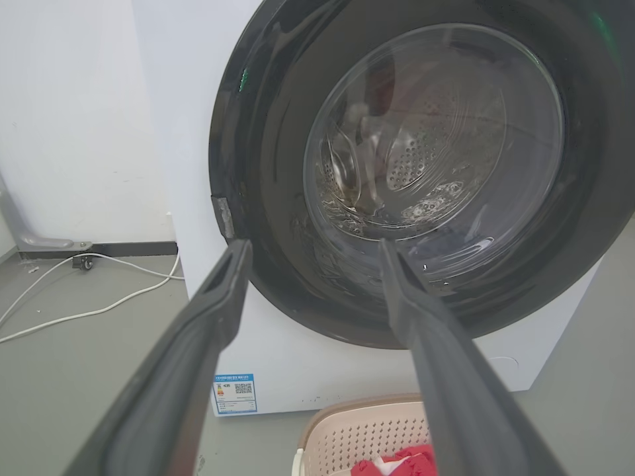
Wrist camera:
From the viewpoint of this photo, the spot at x=86, y=120 is 87.2 cm away.
Of the spot at x=330, y=147 and the spot at x=601, y=447, the lower depth value goes to the spot at x=330, y=147.
As for the spot at x=149, y=227 and the spot at x=531, y=401, the farther away is the spot at x=149, y=227.
In the comparison between the spot at x=53, y=132 and the spot at x=181, y=209, the closer to the camera is the spot at x=181, y=209.
Taking depth into account, the spot at x=86, y=120 and the spot at x=149, y=227 are 36.0 cm apart.
The spot at x=601, y=447 and the spot at x=53, y=132 sit about 145.4 cm from each other.
